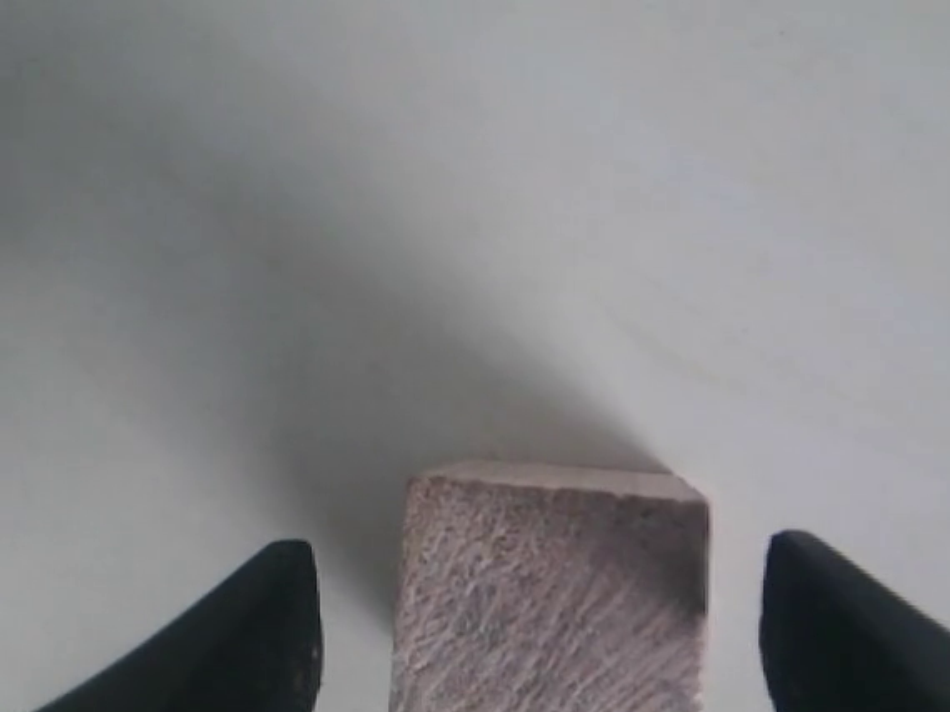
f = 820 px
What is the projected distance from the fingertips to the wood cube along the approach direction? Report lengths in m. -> approximately 0.008m
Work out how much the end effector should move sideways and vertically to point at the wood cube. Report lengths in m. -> 0.002m to the right, 0.008m down
